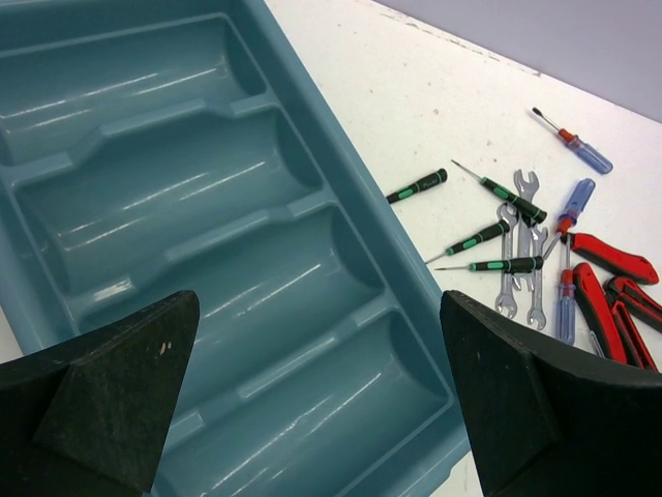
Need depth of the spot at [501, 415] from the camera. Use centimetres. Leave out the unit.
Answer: 9.7
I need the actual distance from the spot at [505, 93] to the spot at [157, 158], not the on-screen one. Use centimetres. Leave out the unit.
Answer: 51.5
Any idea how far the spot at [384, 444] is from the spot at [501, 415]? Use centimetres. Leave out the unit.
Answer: 30.6
